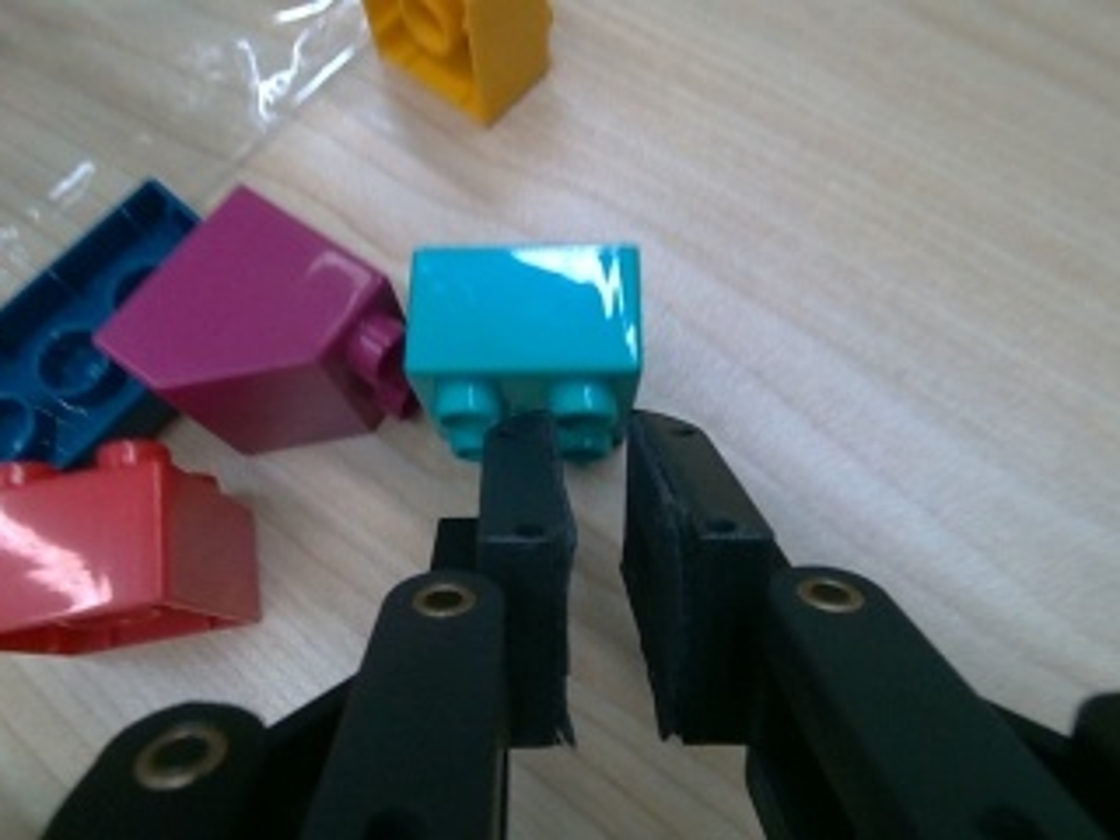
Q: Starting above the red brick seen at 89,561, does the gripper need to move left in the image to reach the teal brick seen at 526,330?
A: no
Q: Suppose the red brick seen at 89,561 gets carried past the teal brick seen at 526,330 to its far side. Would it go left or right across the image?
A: right
